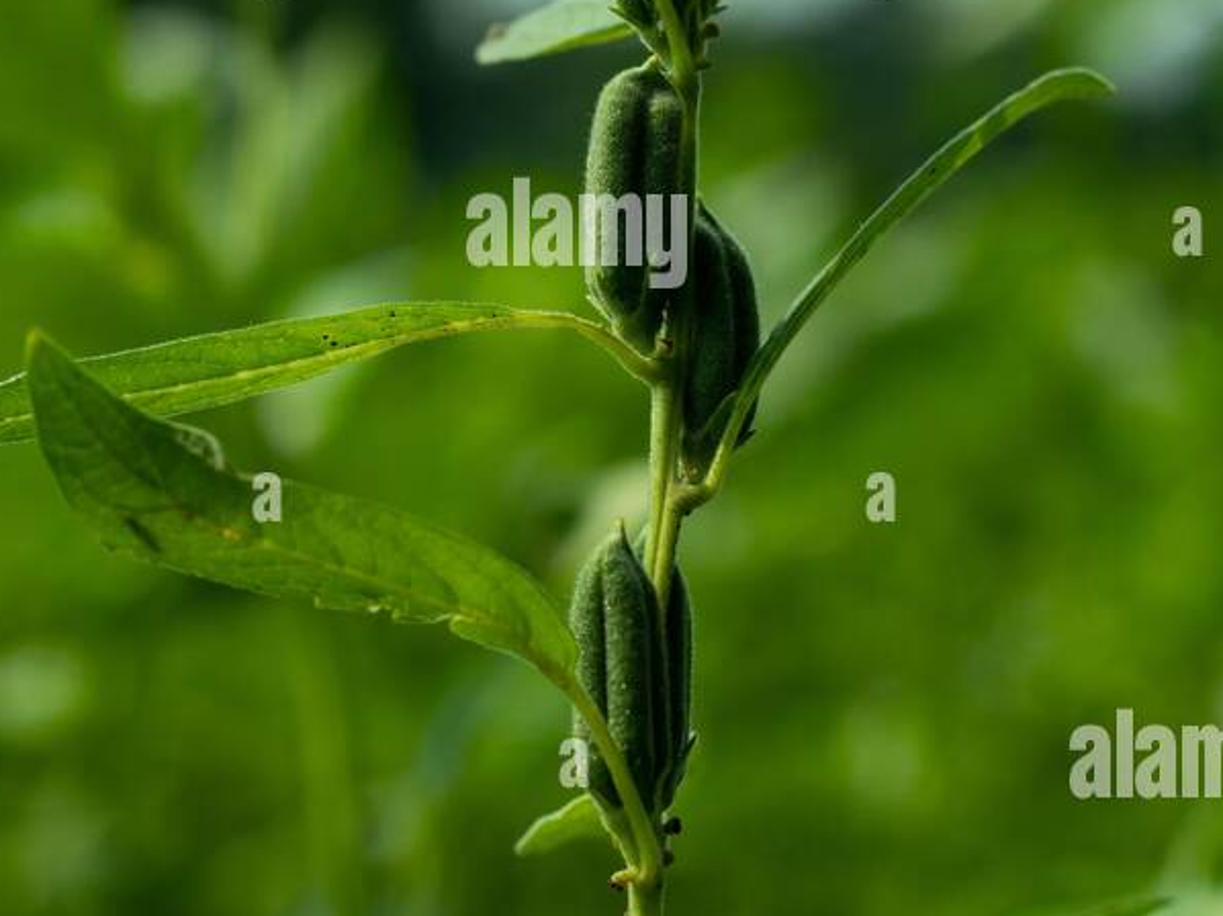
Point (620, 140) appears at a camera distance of 42 cm.
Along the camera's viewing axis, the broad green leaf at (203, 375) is 43 cm out.
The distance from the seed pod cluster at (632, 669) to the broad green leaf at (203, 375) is 5 cm.
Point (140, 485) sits 39 cm from the camera.
